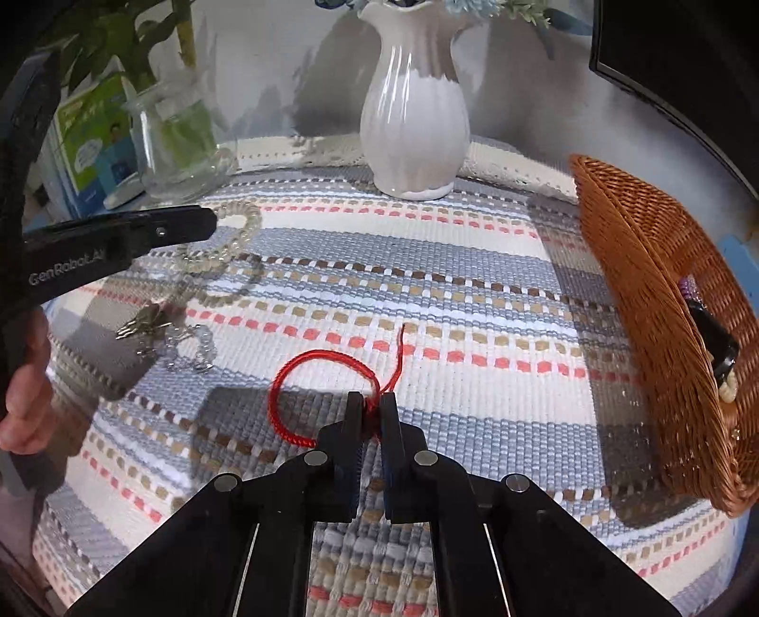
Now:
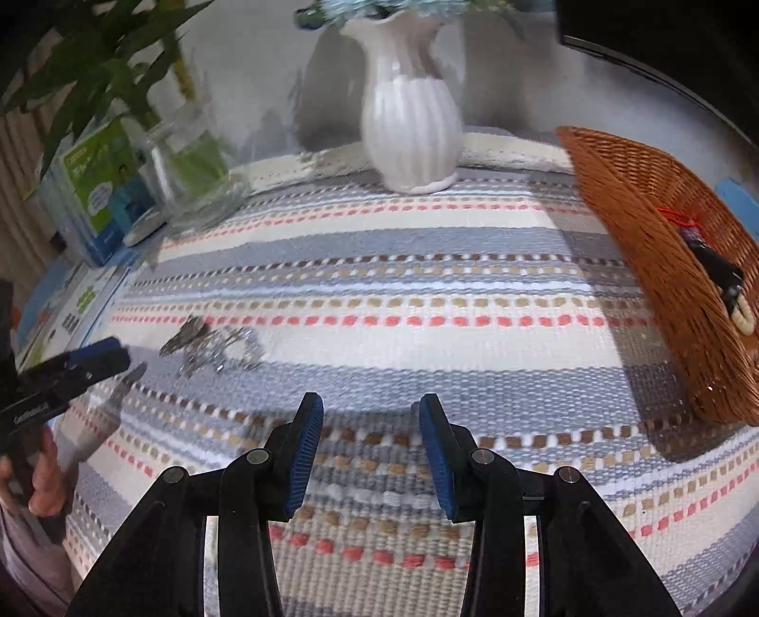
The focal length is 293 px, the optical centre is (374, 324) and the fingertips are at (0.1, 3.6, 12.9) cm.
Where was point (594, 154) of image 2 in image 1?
[603, 189]
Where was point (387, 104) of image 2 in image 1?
[394, 99]
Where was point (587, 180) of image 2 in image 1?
[591, 215]
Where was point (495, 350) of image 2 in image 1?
[463, 391]
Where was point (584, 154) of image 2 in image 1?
[593, 187]
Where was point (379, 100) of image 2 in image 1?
[386, 93]
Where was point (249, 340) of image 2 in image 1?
[204, 338]
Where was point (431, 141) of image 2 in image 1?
[433, 145]
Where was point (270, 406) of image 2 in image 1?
[216, 417]
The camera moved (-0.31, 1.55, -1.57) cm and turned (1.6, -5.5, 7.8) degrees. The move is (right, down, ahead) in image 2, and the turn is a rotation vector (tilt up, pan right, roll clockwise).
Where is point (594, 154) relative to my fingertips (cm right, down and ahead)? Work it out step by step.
In image 1: (603, 189)
Lens distortion: too large to triangulate
Estimated depth: about 14.1 cm
Right of the camera: about 16.1 cm
Down from the camera: about -12.5 cm
Offset = (right, down, depth) - fingertips = (16.1, -12.5, 14.1) - (0.1, 3.6, 12.9) = (16.0, -16.1, 1.2) cm
Between the fingers? no
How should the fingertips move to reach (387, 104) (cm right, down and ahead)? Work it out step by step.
In image 1: (394, 99)
Lens distortion: too large to triangulate
Estimated depth: about 18.6 cm
Right of the camera: about 1.1 cm
Down from the camera: about -17.6 cm
Offset = (right, down, depth) - fingertips = (1.1, -17.6, 18.6) - (0.1, 3.6, 12.9) = (1.0, -21.2, 5.7) cm
Between the fingers? no
